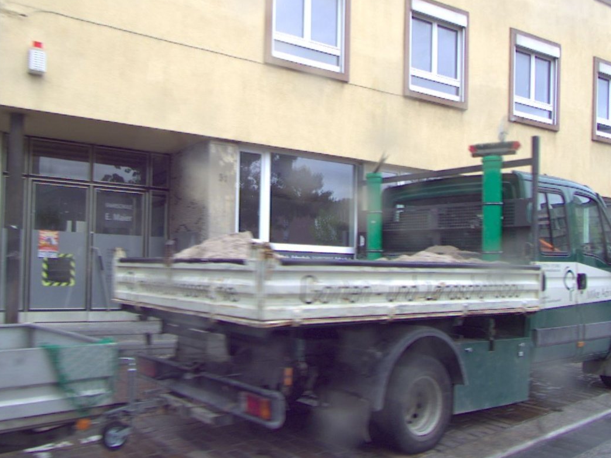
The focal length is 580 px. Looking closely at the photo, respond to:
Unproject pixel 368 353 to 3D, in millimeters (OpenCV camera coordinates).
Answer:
(448, 860, 4212)

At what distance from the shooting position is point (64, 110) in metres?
7.57

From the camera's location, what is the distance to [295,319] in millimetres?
3622

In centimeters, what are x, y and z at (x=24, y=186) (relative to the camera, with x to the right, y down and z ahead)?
(-437, -64, 851)

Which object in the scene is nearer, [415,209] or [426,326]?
[426,326]

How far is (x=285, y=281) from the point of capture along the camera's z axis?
3.61 meters

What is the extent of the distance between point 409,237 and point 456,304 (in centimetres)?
209

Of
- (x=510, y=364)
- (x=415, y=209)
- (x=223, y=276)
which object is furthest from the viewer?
(x=415, y=209)

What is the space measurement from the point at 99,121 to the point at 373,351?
561 centimetres

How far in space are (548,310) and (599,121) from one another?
11156 millimetres

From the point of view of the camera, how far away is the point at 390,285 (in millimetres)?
4202

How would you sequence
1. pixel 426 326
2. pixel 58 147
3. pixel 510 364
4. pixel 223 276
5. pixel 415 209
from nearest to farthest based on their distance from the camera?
pixel 223 276, pixel 426 326, pixel 510 364, pixel 415 209, pixel 58 147

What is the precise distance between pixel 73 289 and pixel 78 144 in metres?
2.32

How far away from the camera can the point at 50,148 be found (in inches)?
387

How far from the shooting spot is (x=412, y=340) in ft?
16.3

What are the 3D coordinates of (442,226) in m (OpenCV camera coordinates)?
(1.41, -0.02, 6.28)

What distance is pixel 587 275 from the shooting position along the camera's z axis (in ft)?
21.4

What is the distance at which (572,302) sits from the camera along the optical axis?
628 cm

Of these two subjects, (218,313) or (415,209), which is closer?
(218,313)

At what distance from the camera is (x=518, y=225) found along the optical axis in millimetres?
5694

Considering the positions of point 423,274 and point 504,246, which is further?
point 504,246

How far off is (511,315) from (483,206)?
1036mm

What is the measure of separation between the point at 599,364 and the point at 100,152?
8.29 meters
